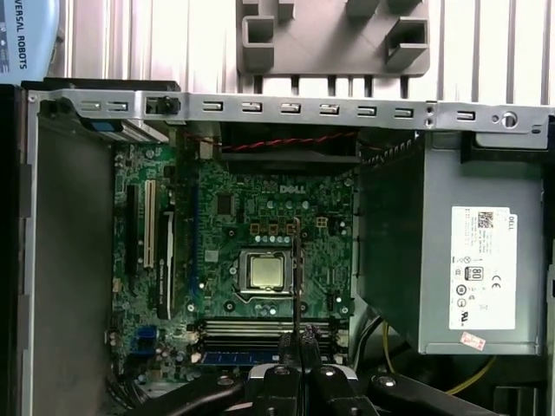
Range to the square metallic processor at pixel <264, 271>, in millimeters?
That's 348 mm.
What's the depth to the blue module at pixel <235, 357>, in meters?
Depth: 0.34 m.
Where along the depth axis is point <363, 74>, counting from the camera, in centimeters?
36 cm.
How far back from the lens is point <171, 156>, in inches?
14 in, roughly.
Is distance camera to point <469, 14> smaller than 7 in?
Nope
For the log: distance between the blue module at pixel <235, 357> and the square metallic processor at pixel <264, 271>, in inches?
About 3 in, straight-line.
